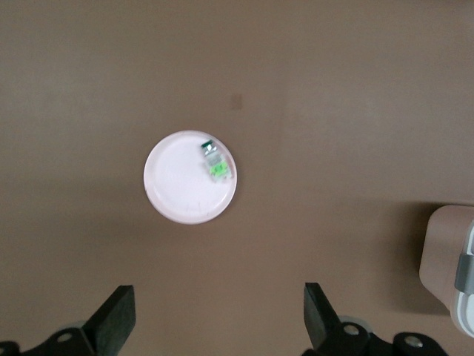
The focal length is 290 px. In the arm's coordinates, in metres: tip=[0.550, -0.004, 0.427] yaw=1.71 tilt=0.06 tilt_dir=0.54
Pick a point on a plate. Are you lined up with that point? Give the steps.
Plate: at (174, 188)
Spot straight below the gripper: (229, 181)
Offset right in the picture ≈ -0.114 m
Offset up in the picture ≈ -0.011 m
Picture right, in the arm's axes = (cos(yaw), sin(yaw)) = (cos(1.71), sin(1.71)) = (-0.139, 0.990)
Picture up, in the arm's axes = (-sin(yaw), cos(yaw)) = (-0.990, -0.139)
Move = offset right × picture right + offset up × picture up = -0.114 × (-0.139, 0.990) + (-0.011) × (-0.990, -0.139) = (0.027, -0.111) m
Goal = tip + move = (0.550, -0.004) + (0.027, -0.111) = (0.577, -0.115) m
Distance to move = √(0.027² + (-0.111)²) = 0.114 m
Lined up (within 0.02 m)? 0.114 ≥ 0.02, so no
